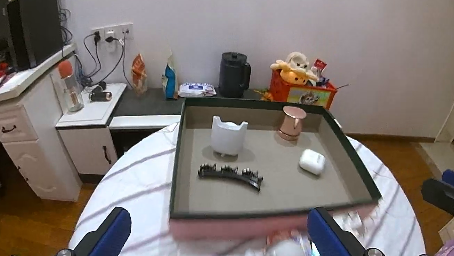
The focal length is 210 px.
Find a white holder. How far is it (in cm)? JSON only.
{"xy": [228, 136], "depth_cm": 32.1}
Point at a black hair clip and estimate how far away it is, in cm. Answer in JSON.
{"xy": [230, 175], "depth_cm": 30.2}
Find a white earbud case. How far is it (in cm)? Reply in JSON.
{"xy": [312, 161], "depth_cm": 32.2}
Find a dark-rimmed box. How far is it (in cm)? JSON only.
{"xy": [358, 162], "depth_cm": 28.3}
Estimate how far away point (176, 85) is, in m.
1.034
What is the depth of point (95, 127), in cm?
84.8
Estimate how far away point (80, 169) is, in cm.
102.9
